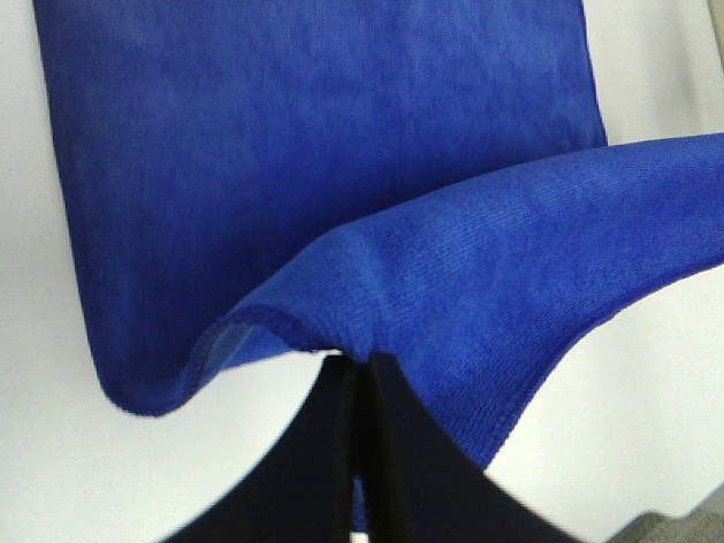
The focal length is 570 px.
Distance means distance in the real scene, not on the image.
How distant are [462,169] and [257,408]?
0.16 meters

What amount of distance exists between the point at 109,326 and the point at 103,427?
3.6 cm

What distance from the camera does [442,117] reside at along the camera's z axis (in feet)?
0.99

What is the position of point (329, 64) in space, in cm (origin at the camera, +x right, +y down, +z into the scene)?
(-1.5, -9.7, 26.3)

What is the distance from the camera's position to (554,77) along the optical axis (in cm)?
35.6

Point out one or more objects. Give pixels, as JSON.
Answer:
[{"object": "pinched towel", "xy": [451, 283]}]

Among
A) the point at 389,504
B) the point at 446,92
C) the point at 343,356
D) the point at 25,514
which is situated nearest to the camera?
the point at 389,504

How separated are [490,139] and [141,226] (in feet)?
0.65

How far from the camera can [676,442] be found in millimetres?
413

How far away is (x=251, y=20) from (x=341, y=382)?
196 mm

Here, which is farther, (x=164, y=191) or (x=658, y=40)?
(x=658, y=40)

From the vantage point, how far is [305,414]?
0.09 m

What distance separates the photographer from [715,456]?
44.0 centimetres

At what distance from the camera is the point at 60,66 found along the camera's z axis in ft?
0.67

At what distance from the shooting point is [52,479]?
198 mm

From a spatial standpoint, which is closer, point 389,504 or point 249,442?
point 389,504

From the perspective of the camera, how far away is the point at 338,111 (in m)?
0.27

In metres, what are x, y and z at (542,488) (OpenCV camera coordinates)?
(0.103, 0.124, 0.335)
